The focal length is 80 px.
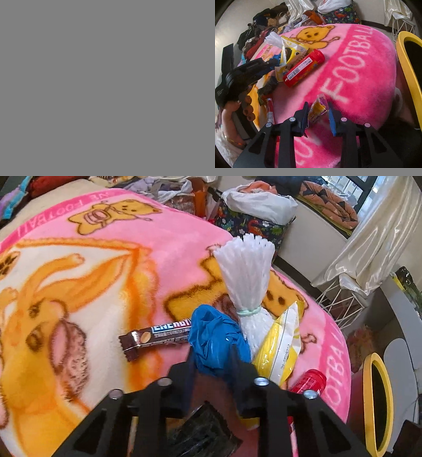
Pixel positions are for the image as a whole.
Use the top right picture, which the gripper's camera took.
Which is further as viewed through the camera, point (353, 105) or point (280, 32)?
point (280, 32)

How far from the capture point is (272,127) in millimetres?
61

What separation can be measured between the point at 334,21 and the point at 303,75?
105.7 centimetres

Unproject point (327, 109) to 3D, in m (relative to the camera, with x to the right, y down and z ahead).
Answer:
(0.012, 0.033, 0.103)

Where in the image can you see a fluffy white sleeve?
(224, 140)

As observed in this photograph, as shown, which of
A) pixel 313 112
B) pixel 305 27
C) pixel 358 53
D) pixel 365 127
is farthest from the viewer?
pixel 305 27

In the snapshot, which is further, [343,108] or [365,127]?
[343,108]

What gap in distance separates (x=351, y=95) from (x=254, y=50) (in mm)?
1560

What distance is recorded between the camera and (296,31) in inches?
11.39

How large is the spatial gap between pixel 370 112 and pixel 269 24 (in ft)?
5.756

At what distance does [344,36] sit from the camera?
0.575 feet

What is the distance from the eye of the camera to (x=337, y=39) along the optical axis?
18.0 cm

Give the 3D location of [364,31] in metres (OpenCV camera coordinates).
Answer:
(0.129, -0.147, 0.154)

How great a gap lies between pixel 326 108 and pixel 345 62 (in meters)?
0.088

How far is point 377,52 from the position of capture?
120 millimetres

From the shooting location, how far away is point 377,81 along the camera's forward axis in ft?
0.337

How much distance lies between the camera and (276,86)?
0.180 meters

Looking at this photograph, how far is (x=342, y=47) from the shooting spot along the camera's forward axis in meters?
0.160
